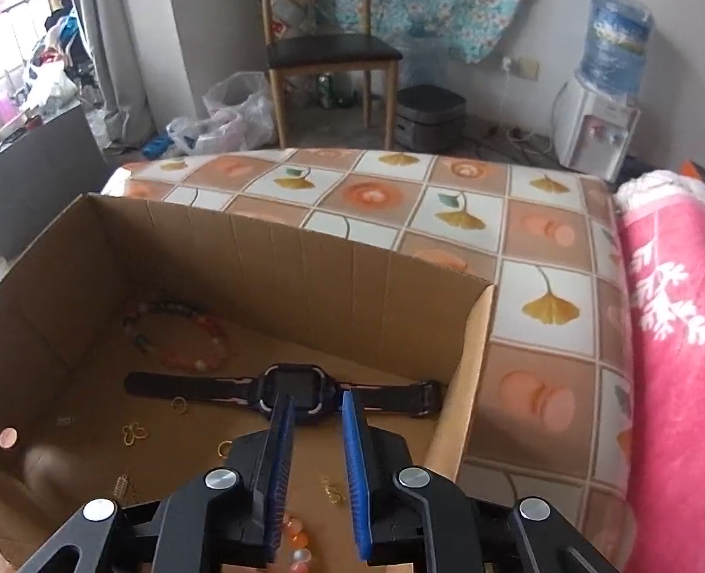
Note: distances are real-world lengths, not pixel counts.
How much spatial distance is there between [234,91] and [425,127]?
0.788m

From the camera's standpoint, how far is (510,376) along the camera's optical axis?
0.263m

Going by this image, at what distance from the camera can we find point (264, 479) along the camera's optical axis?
0.075 meters

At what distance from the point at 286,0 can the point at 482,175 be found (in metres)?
1.356

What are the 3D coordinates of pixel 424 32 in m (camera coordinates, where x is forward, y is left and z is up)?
(1.346, -0.316, 1.049)

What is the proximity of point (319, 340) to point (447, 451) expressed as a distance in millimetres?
139

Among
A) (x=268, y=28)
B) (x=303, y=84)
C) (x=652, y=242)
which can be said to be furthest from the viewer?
(x=303, y=84)

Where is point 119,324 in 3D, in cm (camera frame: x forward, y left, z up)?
(29.4, 20.1, -3.1)

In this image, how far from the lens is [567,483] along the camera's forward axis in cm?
20.2

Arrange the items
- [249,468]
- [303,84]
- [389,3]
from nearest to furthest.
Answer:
[249,468] → [389,3] → [303,84]

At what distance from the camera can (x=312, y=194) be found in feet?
1.376

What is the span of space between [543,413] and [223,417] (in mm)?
222

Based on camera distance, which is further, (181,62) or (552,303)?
(181,62)

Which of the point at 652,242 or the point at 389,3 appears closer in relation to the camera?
the point at 652,242

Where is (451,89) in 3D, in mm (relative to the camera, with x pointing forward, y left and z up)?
(1498, -440, 848)

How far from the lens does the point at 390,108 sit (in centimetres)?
113.2

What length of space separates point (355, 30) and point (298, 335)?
5.405 feet

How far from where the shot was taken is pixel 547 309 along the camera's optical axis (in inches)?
11.78

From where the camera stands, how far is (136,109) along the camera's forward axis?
1.387m

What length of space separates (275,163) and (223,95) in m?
1.181

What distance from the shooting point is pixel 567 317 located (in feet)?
0.955

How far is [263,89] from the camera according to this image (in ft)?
4.652

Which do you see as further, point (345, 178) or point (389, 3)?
point (389, 3)
